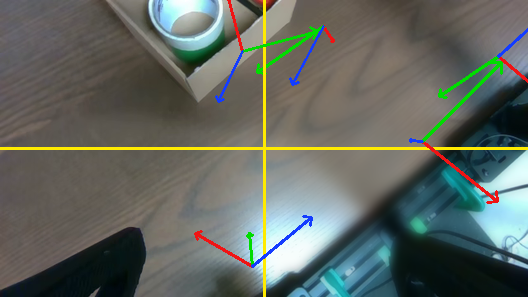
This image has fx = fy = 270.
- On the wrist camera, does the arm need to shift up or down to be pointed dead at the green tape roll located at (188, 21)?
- up
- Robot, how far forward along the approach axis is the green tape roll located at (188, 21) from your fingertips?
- ~37.3 cm
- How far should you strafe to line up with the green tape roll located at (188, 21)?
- left by 11.6 cm
